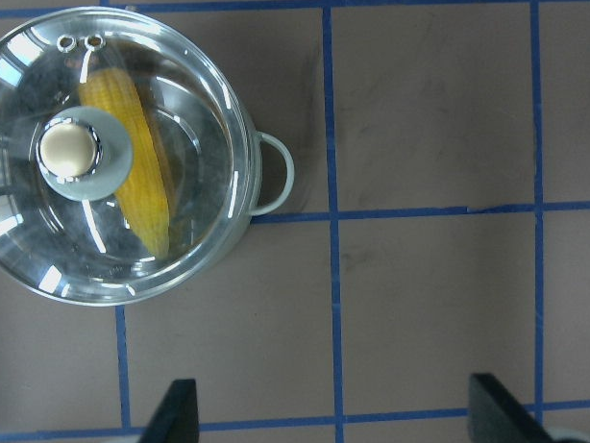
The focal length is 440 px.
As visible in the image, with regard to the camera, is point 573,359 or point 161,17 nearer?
point 161,17

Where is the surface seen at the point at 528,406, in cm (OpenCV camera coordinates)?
(27.5, 21.8, 51.8)

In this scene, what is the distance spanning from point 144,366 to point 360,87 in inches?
15.57

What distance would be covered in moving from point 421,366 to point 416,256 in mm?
128

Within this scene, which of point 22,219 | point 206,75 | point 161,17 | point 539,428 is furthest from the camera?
point 161,17

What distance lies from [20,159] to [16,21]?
19.1 centimetres

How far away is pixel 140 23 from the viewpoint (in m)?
0.353

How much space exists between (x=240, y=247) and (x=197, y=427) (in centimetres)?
35.4

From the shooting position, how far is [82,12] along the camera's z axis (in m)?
0.350

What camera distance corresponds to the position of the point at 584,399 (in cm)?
51.9

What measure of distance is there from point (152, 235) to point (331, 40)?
0.930ft

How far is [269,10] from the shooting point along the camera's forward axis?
1.587 feet

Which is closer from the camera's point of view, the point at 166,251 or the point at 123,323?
the point at 166,251

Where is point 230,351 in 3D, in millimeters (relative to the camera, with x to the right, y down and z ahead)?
(-73, 147, 504)

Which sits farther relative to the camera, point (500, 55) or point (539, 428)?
point (500, 55)

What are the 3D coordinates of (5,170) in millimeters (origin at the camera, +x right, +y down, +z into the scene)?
(-249, -44, 383)

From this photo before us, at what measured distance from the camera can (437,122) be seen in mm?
496

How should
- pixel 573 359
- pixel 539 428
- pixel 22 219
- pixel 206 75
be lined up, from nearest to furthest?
1. pixel 539 428
2. pixel 206 75
3. pixel 22 219
4. pixel 573 359

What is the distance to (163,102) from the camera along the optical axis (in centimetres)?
41.8

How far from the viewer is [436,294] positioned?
1.662 feet

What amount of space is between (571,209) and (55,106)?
0.554 m

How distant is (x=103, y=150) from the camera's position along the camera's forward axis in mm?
308

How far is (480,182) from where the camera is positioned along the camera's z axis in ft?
1.643
